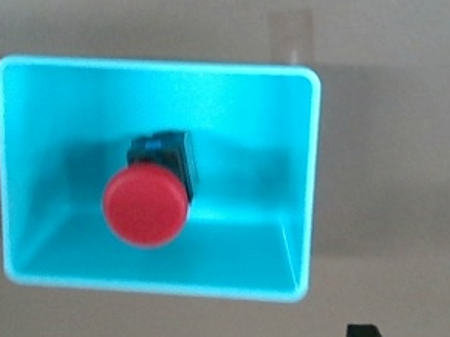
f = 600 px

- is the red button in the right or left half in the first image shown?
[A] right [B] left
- [B]
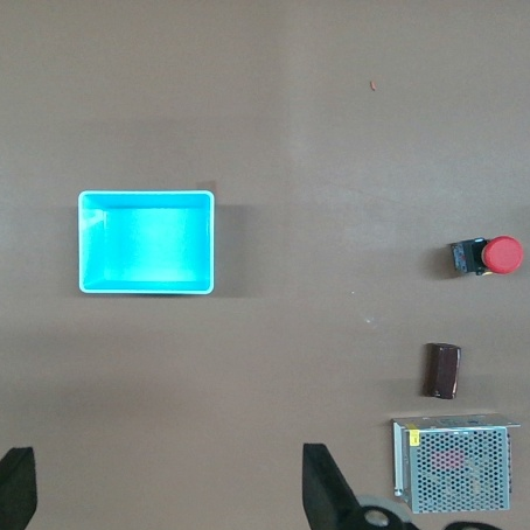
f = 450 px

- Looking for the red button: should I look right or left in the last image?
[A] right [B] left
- [A]
